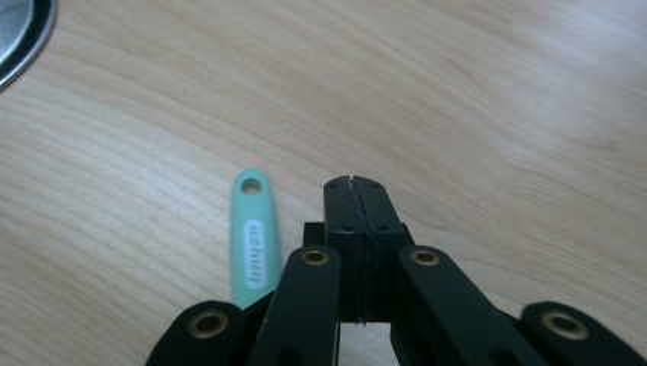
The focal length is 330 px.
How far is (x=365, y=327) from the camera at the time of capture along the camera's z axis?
4.57 inches

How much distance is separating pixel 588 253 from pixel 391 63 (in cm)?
12.8

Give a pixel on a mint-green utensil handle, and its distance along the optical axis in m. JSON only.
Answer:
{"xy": [254, 241], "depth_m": 0.120}

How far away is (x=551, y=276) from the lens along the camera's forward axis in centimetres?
13.7

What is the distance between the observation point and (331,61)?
0.560 feet

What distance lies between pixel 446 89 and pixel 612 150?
0.303ft

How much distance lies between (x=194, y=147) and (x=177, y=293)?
59 mm

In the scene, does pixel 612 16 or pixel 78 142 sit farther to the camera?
pixel 612 16

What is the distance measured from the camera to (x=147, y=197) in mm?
128

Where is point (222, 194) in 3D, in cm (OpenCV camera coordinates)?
(-4.0, 0.5, 13.2)

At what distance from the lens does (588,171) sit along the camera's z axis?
0.16 meters

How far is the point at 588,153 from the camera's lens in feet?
0.55

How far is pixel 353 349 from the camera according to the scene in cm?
11.6

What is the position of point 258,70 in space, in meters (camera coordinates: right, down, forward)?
(-0.031, -0.055, 0.162)

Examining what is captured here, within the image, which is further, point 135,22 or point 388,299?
point 135,22

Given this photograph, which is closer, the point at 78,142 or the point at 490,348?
the point at 490,348

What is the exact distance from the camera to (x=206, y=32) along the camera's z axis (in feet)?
0.55

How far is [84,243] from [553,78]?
9.56 inches
